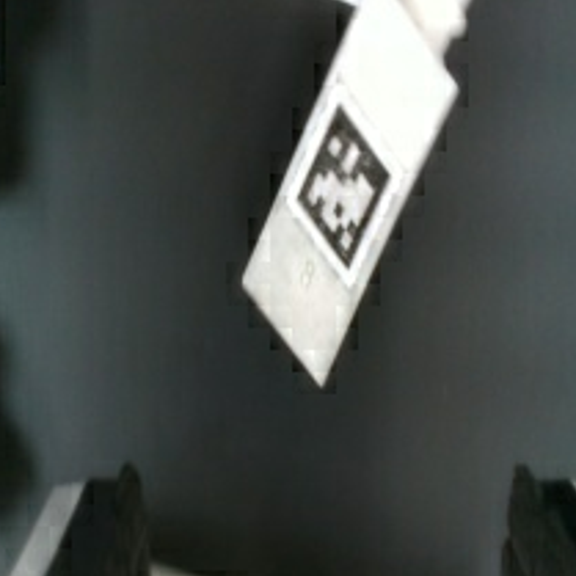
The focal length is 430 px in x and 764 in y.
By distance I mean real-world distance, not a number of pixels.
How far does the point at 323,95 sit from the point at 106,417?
0.106m

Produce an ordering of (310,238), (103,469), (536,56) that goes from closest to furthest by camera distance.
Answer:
(310,238) → (536,56) → (103,469)

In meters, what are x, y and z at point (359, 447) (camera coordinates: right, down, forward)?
(0.027, 0.033, 0.162)

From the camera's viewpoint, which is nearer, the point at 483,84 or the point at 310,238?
the point at 310,238

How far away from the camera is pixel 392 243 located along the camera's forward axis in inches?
6.11

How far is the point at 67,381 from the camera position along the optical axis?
16.6 centimetres

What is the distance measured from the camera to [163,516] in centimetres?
16.8

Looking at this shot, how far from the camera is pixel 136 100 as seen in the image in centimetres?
15.6

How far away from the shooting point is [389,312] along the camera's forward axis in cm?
15.7

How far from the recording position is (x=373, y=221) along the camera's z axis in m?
0.125

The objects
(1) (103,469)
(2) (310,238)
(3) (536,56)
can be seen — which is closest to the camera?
(2) (310,238)

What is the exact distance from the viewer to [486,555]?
0.532ft

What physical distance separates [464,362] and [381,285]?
0.111ft

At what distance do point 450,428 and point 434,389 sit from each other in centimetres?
1.0

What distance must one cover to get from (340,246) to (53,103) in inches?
4.28

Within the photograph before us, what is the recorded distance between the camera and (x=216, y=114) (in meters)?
0.155

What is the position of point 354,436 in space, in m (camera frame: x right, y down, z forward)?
(0.025, 0.031, 0.162)

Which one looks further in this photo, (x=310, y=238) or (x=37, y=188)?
(x=37, y=188)

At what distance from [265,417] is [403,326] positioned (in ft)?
0.178

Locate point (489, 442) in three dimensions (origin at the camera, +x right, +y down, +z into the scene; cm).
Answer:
(7.4, 3.2, 15.9)

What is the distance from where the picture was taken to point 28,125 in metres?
0.159

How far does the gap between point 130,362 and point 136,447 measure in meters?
0.019

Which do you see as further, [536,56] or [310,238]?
[536,56]
